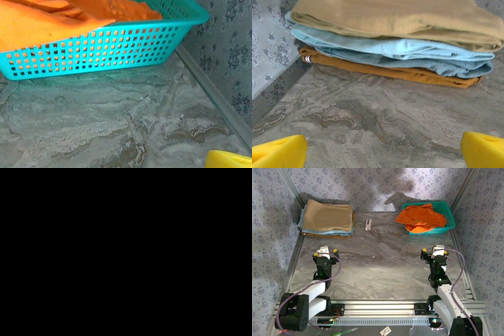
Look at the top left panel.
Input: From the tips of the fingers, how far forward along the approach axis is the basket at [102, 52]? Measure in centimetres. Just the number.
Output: 24.2
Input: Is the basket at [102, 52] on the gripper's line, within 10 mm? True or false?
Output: false
